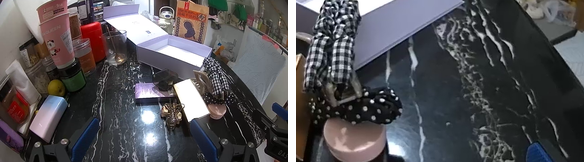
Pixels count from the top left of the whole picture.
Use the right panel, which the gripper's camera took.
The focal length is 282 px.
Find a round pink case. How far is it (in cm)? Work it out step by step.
Pixel: (355, 143)
Opposite edges: (324, 139), (385, 146)
Size in the image = √((385 − 324)² + (146 − 139)²) = 61 px
Actual size ≈ 4.7 cm
Depth = focal length × actual size / size in the image = 282 × 4.7 / 61 = 21.7 cm
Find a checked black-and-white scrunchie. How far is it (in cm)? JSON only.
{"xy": [326, 42], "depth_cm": 20.2}
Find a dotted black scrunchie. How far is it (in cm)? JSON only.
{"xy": [367, 106], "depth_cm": 19.8}
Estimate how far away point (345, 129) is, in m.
0.21
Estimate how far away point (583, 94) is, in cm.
25.8
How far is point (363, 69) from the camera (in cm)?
30.8
